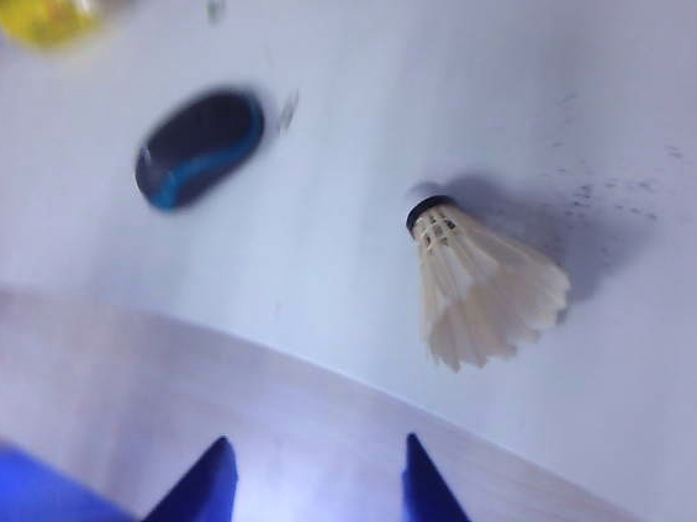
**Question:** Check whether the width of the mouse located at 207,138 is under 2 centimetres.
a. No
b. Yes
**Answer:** a.

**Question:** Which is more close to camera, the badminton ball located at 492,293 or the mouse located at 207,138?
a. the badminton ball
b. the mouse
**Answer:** a.

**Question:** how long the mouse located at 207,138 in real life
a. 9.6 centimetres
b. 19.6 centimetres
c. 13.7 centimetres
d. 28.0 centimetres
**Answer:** a.

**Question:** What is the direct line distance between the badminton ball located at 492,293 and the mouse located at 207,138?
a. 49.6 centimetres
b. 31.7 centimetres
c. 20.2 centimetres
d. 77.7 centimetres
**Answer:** c.

